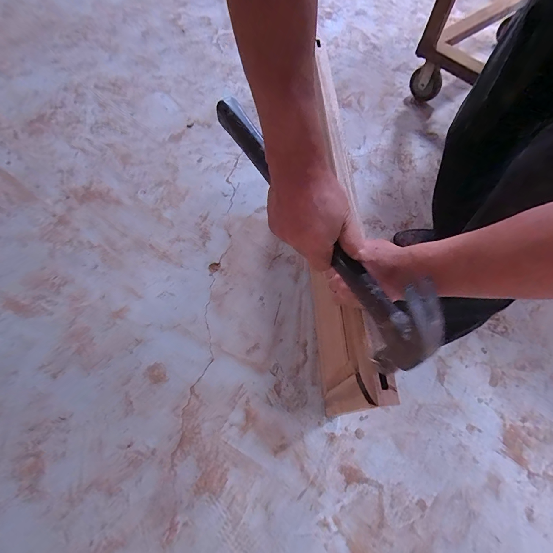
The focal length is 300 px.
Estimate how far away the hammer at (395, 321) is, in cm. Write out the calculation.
Edge pixels: (231, 96), (409, 370)
Physical span across the view ~ 39.6 cm
Apparent span = sqrt((409 - 231)**2 + (370 - 96)**2) = 327 px
Depth = focal length * physical span / apparent span = 300 * 39.6 / 327 = 36.3 cm
